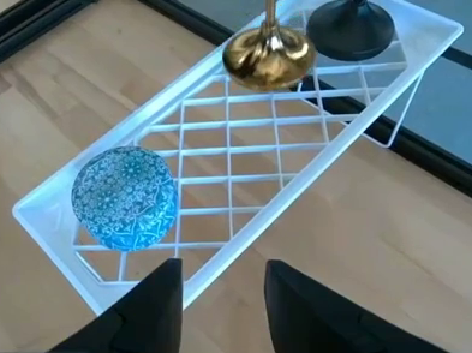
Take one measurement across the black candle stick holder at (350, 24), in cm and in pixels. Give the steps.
Physical size ≈ 6.8 cm
Opposite edges: (306, 28), (394, 28)
Size in pixels = 394 - 306 = 88 px
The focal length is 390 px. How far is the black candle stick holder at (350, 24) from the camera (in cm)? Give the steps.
Distance from the camera = focal length · physical size / size in pixels = 390 · 6.8 / 88 = 30.1 cm
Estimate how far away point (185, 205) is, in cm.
43.3
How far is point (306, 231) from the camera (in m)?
0.403
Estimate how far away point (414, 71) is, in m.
0.293
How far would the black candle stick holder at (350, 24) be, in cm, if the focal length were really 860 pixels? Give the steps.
Distance from the camera = focal length · physical size / size in pixels = 860 · 6.8 / 88 = 66.5 cm
